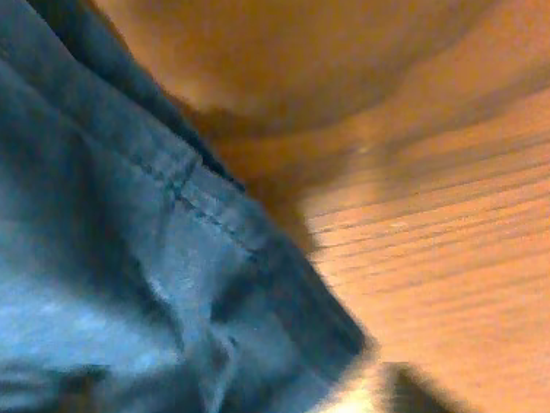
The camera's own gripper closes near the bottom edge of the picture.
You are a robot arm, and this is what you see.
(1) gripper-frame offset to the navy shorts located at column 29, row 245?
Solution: left by 54 mm / up by 17 mm / forward by 35 mm
